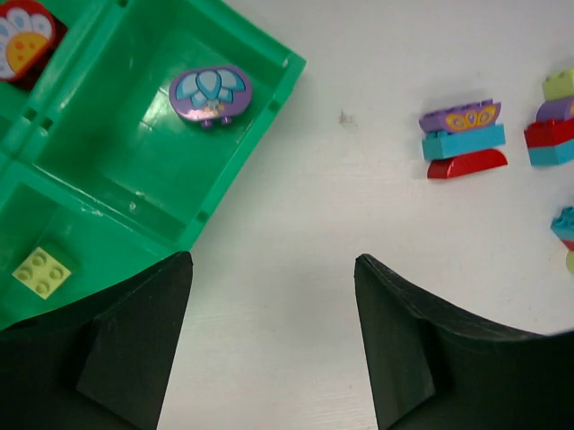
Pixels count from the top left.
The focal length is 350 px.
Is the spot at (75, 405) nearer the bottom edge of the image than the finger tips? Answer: yes
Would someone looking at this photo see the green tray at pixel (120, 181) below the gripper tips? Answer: no
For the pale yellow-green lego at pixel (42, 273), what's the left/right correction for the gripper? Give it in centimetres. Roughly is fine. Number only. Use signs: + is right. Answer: -18
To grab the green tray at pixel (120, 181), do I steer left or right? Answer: left
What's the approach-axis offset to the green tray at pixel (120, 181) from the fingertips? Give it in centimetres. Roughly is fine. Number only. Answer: 13
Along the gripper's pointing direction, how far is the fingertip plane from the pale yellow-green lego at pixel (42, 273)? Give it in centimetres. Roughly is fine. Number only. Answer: 6
